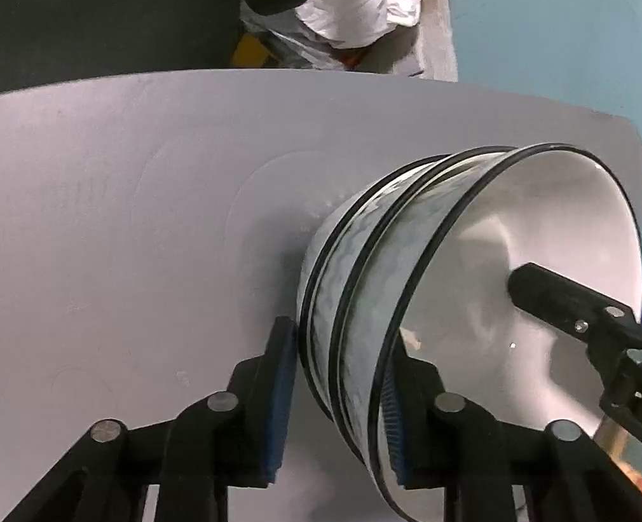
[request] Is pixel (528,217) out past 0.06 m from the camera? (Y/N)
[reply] Y.
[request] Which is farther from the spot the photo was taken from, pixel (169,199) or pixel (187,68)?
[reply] Pixel (187,68).
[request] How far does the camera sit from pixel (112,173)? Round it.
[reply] 0.12 m.
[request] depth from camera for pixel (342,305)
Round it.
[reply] 0.11 m.
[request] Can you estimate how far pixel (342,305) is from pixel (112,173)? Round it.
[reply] 0.09 m.
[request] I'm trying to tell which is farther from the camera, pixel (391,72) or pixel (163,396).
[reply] Pixel (391,72).
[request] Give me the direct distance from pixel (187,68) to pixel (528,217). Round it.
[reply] 0.31 m.
